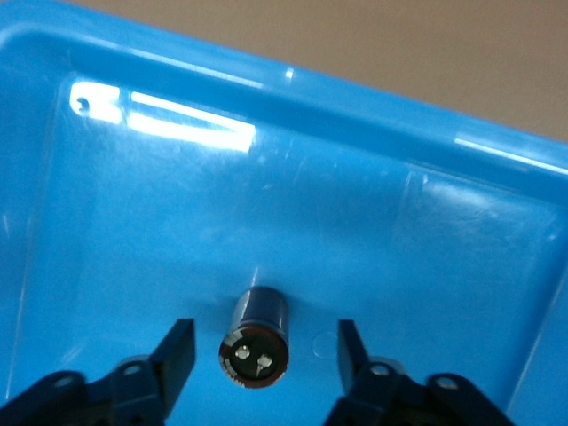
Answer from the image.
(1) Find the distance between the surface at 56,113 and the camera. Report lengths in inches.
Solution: 6.9
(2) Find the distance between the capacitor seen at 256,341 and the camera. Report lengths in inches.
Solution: 5.8
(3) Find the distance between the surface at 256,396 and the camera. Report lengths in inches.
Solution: 8.0
